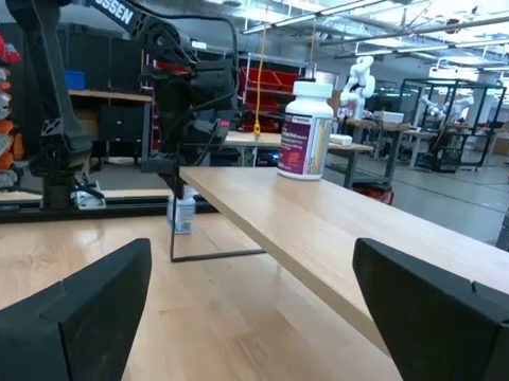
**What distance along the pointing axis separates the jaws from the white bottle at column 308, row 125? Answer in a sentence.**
The forward distance from the fingertips along the gripper's pointing direction to the white bottle at column 308, row 125 is 14.2 inches.

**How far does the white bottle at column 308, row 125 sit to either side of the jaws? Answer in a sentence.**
The lateral offset of the white bottle at column 308, row 125 from the gripper fingertips is 4.2 inches right.

